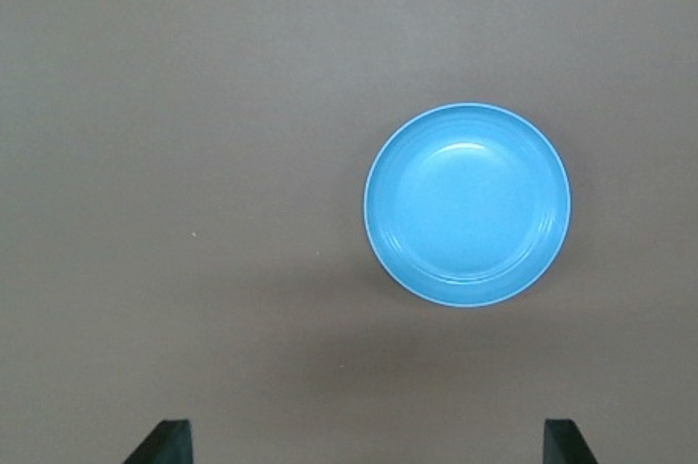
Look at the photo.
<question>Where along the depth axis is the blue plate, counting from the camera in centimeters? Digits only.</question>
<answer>58.8</answer>
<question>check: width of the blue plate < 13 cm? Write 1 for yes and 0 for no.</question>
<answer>0</answer>
